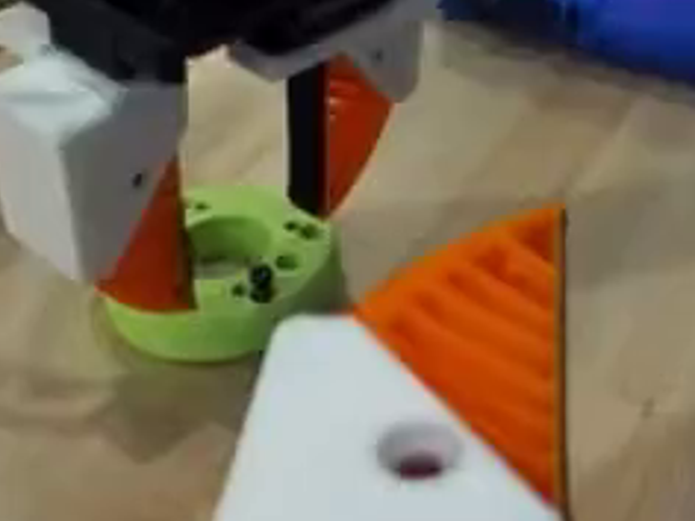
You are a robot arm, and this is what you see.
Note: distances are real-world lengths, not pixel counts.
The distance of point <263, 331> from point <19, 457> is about 9 cm.
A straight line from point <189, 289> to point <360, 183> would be 13 cm long.
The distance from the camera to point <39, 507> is 37 cm.
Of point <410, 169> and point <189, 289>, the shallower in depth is point <189, 289>.
